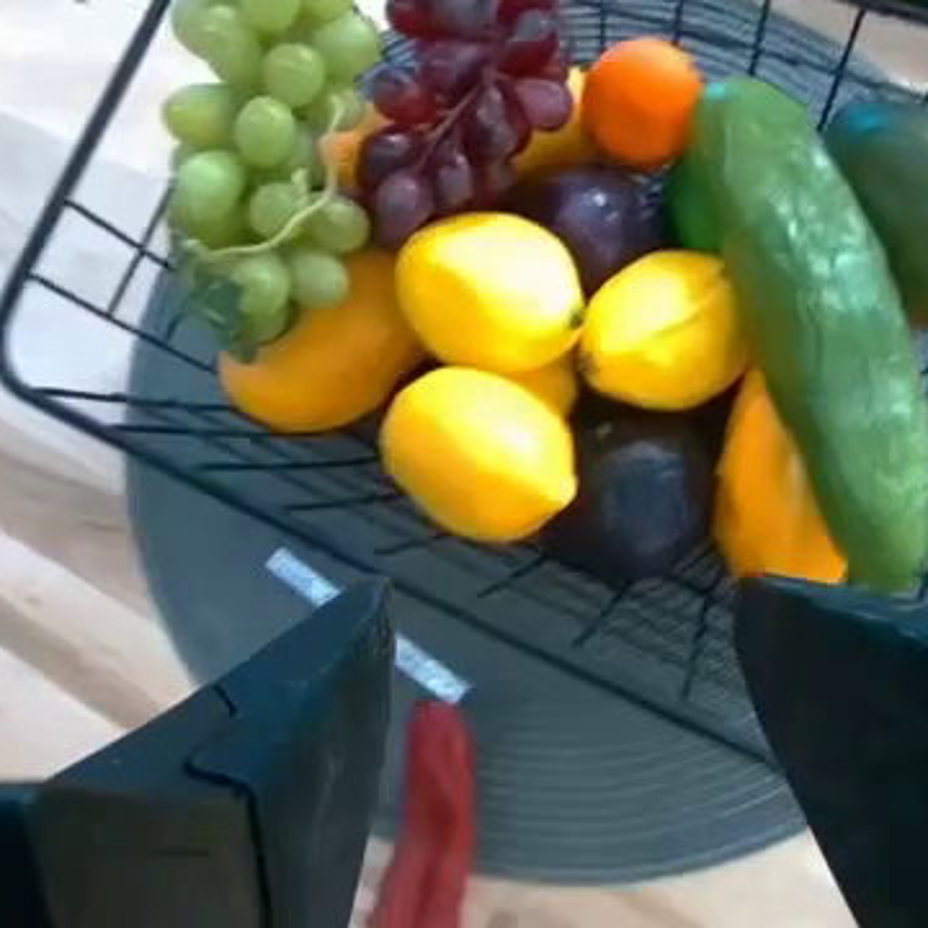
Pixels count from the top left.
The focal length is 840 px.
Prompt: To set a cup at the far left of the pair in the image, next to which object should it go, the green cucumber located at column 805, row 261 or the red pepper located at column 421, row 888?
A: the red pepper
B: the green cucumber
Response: A

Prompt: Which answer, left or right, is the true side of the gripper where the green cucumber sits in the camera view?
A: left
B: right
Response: B

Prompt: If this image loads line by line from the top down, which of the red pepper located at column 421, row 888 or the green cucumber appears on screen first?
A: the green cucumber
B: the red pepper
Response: A

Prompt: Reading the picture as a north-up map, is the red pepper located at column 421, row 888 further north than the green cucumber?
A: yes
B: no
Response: B

